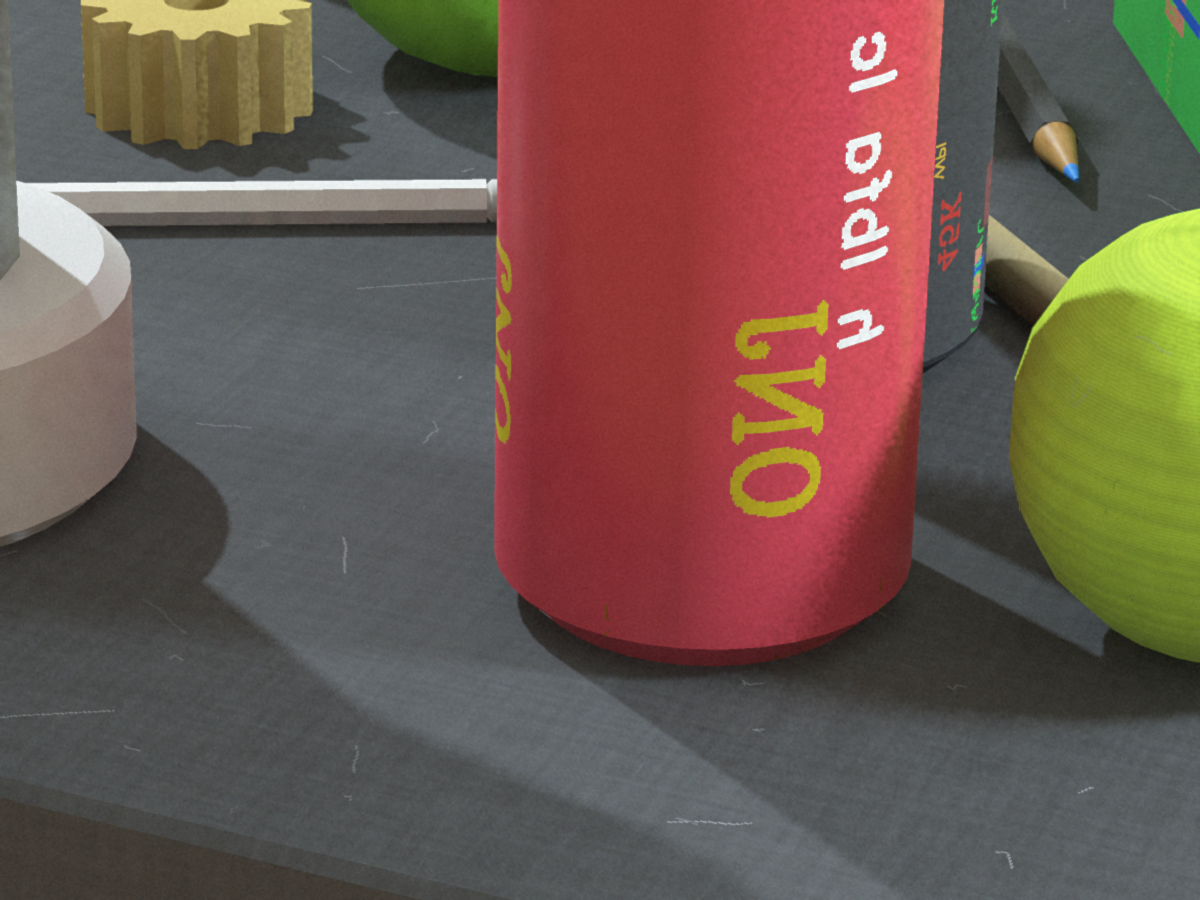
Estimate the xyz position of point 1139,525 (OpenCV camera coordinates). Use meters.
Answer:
(0.074, 0.010, 0.563)

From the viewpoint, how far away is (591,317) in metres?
0.57

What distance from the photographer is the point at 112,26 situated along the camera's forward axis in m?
0.76

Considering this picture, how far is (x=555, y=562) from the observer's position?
58.7cm

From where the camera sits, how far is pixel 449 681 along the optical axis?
585 millimetres

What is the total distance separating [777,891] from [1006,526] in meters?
0.11

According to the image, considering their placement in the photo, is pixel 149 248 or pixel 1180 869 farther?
pixel 149 248

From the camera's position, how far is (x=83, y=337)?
61.5 centimetres

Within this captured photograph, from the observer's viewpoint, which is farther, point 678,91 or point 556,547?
point 556,547

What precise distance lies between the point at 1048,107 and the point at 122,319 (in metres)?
0.21

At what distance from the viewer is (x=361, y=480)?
2.107 feet

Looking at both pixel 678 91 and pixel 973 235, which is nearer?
pixel 678 91

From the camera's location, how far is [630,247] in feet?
1.83

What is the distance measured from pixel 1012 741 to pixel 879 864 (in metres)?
0.04

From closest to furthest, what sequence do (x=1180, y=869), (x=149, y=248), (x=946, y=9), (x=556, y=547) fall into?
(x=1180, y=869), (x=556, y=547), (x=946, y=9), (x=149, y=248)

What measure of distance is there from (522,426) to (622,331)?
1.10 inches

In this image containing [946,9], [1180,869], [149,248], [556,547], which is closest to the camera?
[1180,869]

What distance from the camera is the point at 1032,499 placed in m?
0.58

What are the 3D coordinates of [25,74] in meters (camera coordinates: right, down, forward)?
(-0.111, -0.073, 0.798)

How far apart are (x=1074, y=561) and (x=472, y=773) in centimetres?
9.0

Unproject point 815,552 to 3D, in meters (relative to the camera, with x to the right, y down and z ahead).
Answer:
(0.030, 0.014, 0.580)

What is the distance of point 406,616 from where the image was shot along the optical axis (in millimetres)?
602

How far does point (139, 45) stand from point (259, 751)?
227 mm
